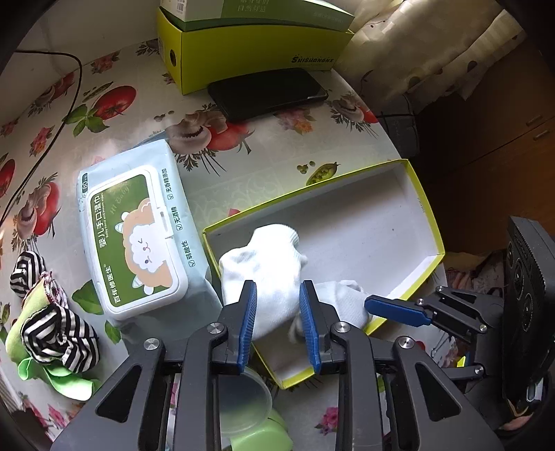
Q1. What's the 3D distance the spot at (340, 101) to the spot at (254, 127)?
A) 16.8cm B) 9.1cm
A1. A

Q2. Distance of the spot at (340, 364) from camera < 3cm?
A) Yes B) No
A2. B

Q3. As seen in the photo, which lies farther from the camera: the spot at (340, 101) or the spot at (254, 127)?
A) the spot at (340, 101) B) the spot at (254, 127)
A3. A

Q4. Tell me how far it is between the spot at (269, 111) and the spot at (293, 364).
A) 39.7cm B) 28.4cm
A4. B

Q5. What is the direct line distance between the spot at (333, 108) and the spot at (340, 364)?
A) 156.6cm B) 54.7cm C) 32.3cm D) 92.6cm
A5. C

Q6. What depth does the camera see the spot at (333, 108) at?
A) 27.6cm B) 13.3cm
A6. A

Q7. Is the spot at (262, 294) less than 6cm out from the lens?
A) No B) Yes
A7. A

